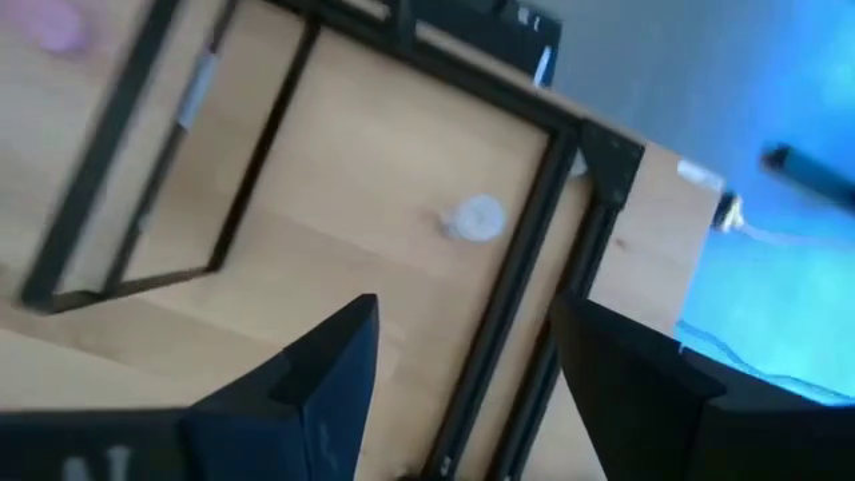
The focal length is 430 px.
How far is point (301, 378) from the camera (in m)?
0.063
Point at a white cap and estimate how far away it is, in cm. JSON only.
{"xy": [476, 221], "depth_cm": 30.2}
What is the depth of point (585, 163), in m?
0.352
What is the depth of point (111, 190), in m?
0.178
